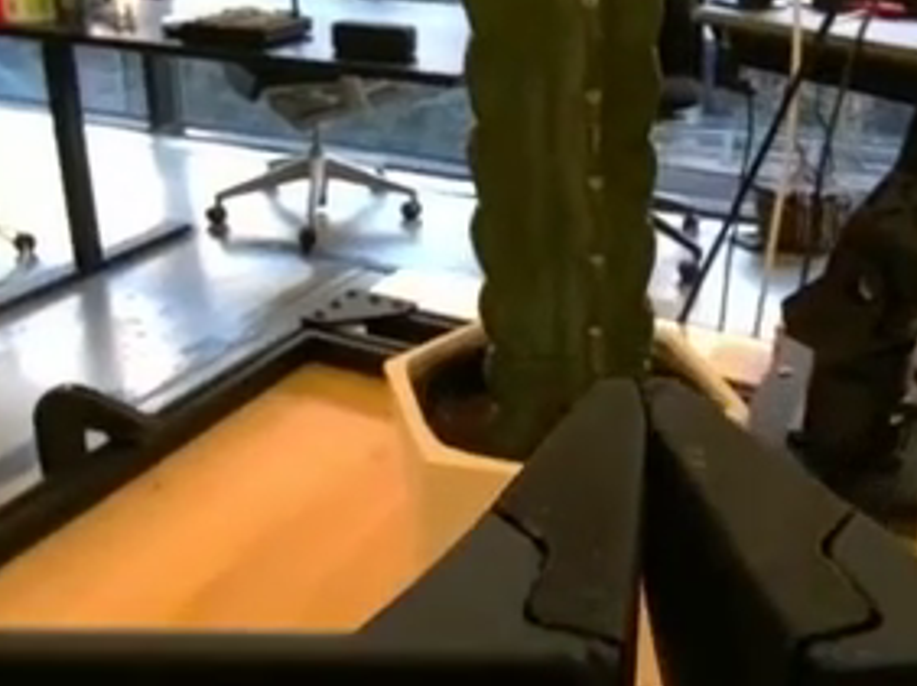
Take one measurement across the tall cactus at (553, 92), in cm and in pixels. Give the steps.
Physical span ≈ 6.6 cm
Edge pixels: (470, 96), (658, 89)
Apparent span = √((658 - 470)² + (96 - 89)²) = 188 px
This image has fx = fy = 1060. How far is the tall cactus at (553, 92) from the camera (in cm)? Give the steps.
Depth = focal length × physical span / apparent span = 1060 × 6.6 / 188 = 37.2 cm
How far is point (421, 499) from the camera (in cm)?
38.2
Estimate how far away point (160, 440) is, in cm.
61.1
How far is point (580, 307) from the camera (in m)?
0.383
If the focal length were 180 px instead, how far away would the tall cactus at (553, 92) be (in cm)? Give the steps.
Depth = focal length × physical span / apparent span = 180 × 6.6 / 188 = 6.3 cm
